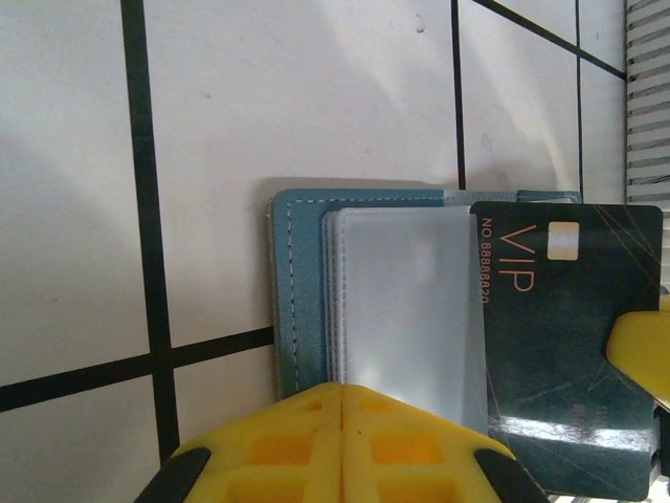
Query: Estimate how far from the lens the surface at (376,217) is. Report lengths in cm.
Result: 9.9 centimeters from the camera.
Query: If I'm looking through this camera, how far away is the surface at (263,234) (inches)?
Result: Depth: 3.6 inches.
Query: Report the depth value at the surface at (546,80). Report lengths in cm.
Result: Looks like 17.5 centimeters.
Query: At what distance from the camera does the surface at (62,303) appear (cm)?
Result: That's 6.8 centimeters.
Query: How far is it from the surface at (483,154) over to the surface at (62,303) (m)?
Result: It comes to 0.132 meters.
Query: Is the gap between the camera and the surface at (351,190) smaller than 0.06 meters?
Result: No.
